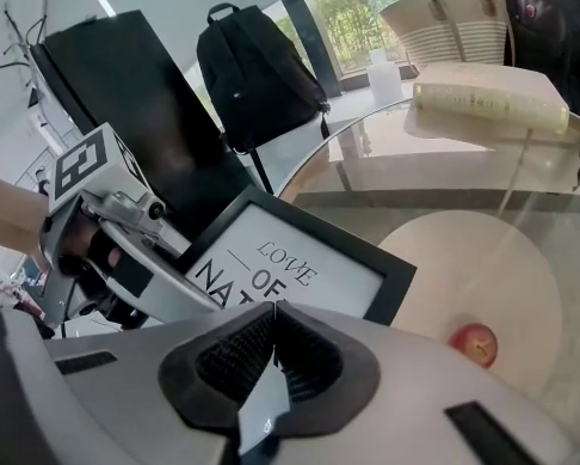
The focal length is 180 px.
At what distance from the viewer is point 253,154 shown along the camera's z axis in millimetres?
575

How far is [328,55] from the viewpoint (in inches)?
18.66

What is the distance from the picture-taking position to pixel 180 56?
0.53m

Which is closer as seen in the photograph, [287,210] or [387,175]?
[287,210]

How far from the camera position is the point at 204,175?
2.111 feet

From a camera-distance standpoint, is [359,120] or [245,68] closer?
[359,120]

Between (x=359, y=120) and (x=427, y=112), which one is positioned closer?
(x=427, y=112)

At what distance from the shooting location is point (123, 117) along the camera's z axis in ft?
1.11

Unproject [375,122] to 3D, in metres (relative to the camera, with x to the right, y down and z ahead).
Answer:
(0.150, -0.183, 0.263)

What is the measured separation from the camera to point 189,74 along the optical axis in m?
0.61

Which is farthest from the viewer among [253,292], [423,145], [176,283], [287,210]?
[423,145]

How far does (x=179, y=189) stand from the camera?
0.56 metres

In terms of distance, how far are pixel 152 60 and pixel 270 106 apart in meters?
0.46

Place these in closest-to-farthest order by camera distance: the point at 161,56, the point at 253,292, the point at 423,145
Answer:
the point at 253,292 < the point at 423,145 < the point at 161,56

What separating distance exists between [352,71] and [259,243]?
32.90 inches

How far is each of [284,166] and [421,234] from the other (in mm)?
510

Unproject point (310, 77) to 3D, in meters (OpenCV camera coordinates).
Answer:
(0.072, -0.460, 0.428)

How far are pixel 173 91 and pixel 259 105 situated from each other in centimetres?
33.0

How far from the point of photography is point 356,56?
0.54 metres

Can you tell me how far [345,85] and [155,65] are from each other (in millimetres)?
712

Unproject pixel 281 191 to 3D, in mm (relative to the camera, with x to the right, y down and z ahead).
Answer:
(-11, -53, 233)

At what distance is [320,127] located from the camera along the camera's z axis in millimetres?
498

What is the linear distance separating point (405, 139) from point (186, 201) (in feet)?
2.18
